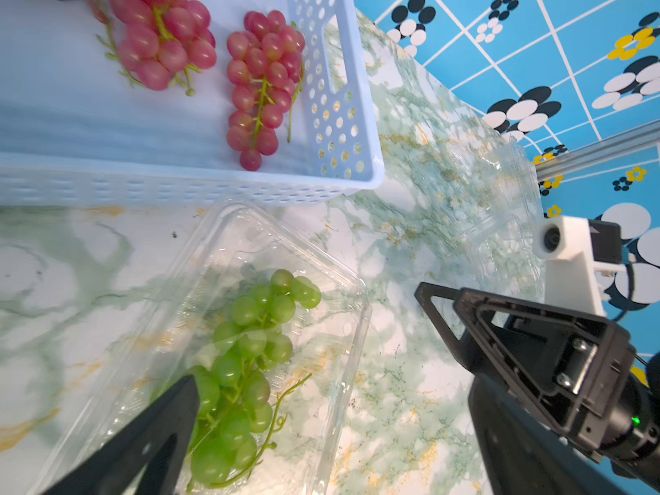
From the end effector fingertips to the container at x=38, y=129 it is 21.8 cm.
